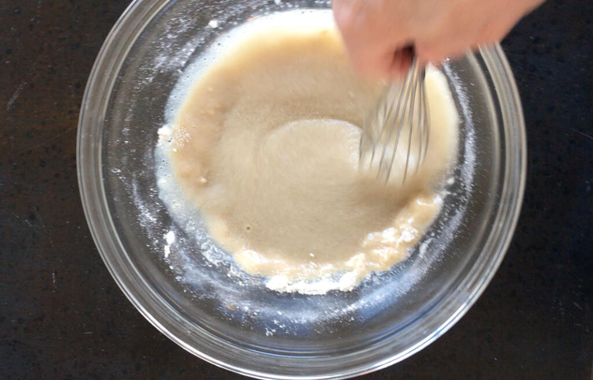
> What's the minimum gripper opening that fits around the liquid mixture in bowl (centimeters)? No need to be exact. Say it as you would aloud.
Sixteen centimetres.
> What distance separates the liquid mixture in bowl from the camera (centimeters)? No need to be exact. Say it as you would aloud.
Thirty-six centimetres.
